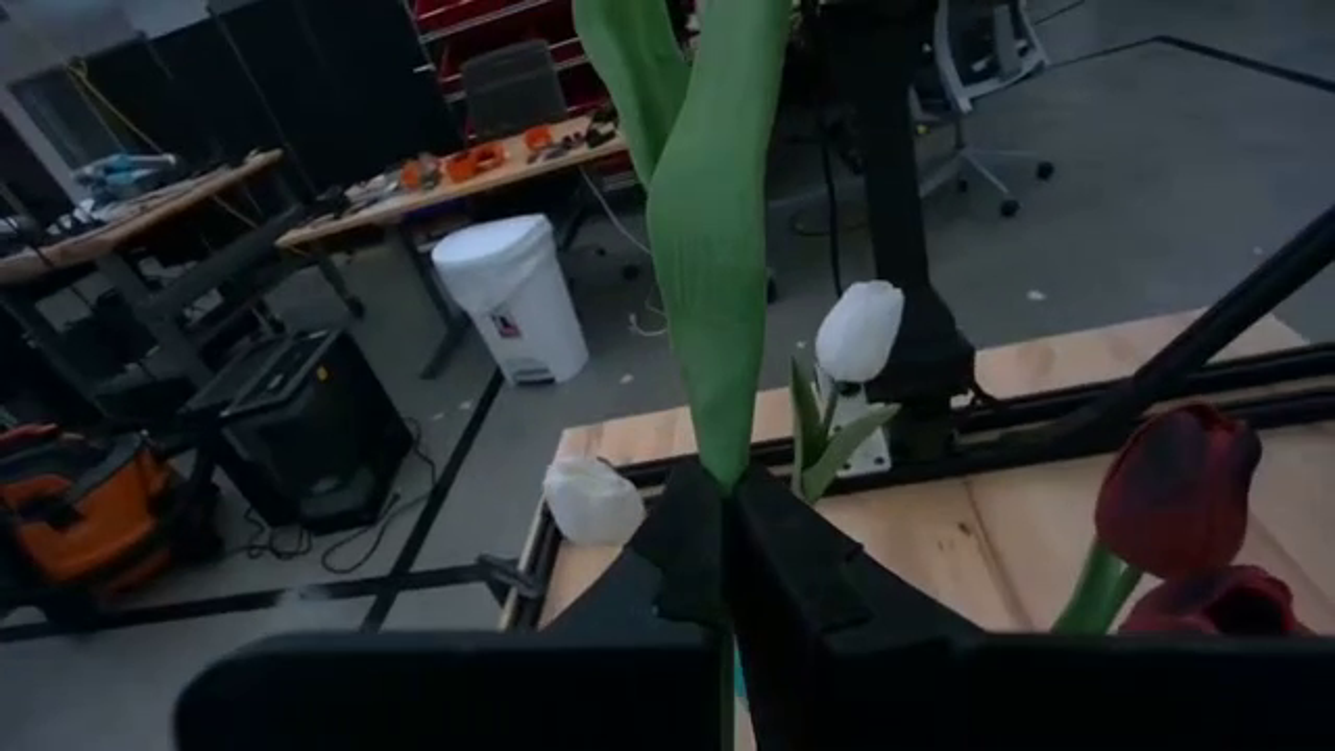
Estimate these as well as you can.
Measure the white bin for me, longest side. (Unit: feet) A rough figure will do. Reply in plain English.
around 2 feet
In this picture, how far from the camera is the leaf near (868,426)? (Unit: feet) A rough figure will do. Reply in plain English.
Looks like 1 foot.
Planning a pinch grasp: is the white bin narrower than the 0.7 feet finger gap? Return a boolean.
False
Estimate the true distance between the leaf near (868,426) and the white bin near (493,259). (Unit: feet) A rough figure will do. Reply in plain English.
I get 7 feet.
